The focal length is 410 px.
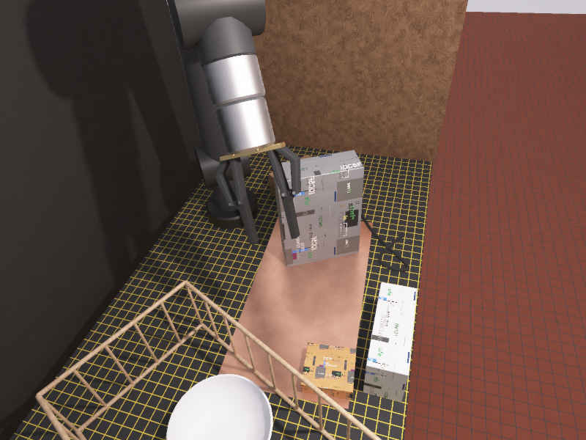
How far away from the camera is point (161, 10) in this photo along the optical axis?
3.365 feet

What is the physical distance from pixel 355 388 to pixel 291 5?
0.871 metres

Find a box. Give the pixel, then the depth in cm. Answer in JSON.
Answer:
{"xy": [391, 342], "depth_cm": 62.7}

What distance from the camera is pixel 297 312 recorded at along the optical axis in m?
0.785

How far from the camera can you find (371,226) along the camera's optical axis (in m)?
0.944

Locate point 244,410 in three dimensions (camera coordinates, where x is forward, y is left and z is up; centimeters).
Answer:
(64.8, 7.7, -30.1)

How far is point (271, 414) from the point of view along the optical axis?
601 mm

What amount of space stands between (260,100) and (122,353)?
1.742ft

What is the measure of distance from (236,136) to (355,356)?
0.413 meters

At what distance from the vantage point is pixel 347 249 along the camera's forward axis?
0.871m

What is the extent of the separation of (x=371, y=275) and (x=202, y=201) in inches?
18.68

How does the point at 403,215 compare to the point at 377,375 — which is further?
the point at 403,215

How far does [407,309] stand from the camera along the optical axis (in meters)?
0.669

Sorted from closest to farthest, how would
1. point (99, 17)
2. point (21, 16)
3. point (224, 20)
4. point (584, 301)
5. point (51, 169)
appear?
point (224, 20) → point (21, 16) → point (51, 169) → point (99, 17) → point (584, 301)

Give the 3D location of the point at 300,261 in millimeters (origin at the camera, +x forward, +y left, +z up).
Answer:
(865, -16, -88)

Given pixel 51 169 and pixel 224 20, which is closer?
pixel 224 20

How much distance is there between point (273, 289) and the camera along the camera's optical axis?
829mm

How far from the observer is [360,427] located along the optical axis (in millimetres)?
499
